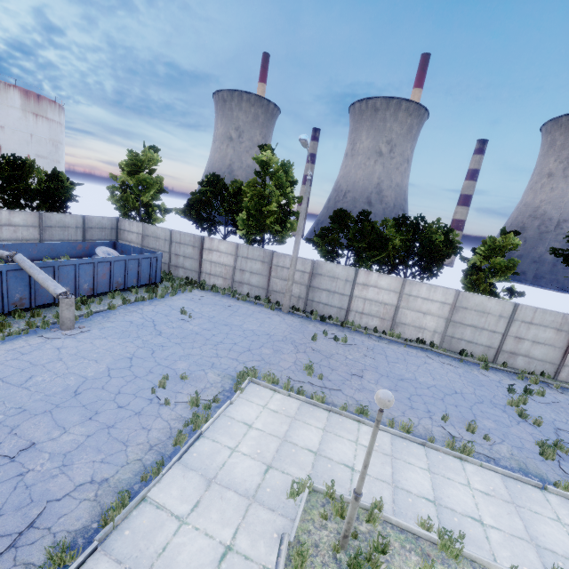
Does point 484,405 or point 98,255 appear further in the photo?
point 98,255

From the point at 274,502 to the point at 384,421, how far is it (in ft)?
16.2

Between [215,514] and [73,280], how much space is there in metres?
13.6

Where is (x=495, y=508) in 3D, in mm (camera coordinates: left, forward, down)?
(-5221, 7035, 5551)

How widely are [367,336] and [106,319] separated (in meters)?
14.1

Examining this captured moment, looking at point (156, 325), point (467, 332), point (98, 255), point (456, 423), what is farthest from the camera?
point (98, 255)

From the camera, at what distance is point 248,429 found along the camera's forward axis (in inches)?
323

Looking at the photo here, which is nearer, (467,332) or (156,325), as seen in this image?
(156,325)

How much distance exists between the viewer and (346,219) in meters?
20.6

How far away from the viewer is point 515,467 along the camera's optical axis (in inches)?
337

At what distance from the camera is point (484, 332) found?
16.4m

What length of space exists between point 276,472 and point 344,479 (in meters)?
1.71

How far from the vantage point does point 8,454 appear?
20.4ft

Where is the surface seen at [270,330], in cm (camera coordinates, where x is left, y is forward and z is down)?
(76, 1563, 252)

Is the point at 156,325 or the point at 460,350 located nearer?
the point at 156,325

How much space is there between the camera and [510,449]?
9.33 metres

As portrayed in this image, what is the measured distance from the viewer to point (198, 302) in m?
18.0

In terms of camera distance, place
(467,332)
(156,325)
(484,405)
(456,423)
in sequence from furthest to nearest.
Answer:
(467,332)
(156,325)
(484,405)
(456,423)

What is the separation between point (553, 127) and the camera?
7656 cm

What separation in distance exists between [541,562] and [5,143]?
6099cm

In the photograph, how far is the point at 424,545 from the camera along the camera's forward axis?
19.4ft

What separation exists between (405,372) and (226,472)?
9823mm

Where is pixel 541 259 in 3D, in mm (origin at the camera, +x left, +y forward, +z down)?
(-65929, 72875, -6490)
